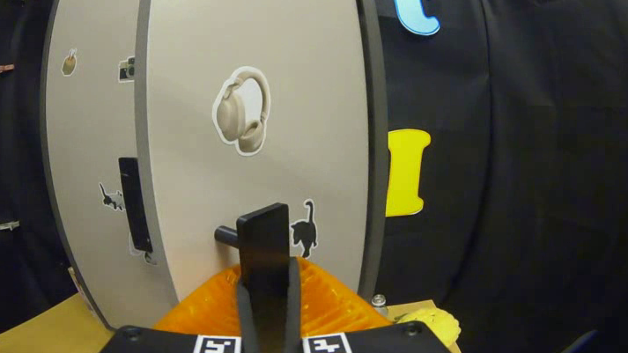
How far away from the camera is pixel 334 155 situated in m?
0.23

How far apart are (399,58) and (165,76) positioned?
2.504 feet

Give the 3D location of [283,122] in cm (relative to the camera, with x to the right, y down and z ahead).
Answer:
(-1.9, -3.8, 17.2)

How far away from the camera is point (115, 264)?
347mm

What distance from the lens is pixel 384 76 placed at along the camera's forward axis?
26.5 cm

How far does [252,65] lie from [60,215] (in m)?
0.45

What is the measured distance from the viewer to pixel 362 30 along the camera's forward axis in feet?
0.83

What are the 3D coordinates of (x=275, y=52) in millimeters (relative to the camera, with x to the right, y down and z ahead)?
(-22, -87, 157)

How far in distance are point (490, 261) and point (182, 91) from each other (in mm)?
1047

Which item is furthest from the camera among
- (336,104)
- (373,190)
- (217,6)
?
(373,190)

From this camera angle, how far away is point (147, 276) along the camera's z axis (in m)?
0.35

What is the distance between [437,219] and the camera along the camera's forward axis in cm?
86.7

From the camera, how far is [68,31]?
0.25 meters

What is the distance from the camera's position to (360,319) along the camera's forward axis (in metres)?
0.09

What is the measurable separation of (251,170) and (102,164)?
287 mm

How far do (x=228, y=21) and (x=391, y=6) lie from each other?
2.551ft

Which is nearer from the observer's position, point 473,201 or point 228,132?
point 228,132

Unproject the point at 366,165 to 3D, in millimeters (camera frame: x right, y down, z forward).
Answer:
(54, -12, 282)

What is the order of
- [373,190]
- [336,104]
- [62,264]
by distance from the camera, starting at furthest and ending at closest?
[62,264] > [373,190] > [336,104]

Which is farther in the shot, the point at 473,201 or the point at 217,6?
the point at 473,201

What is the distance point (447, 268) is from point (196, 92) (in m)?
1.08

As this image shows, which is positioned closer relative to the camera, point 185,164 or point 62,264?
point 185,164

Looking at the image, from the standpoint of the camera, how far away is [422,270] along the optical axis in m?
0.92
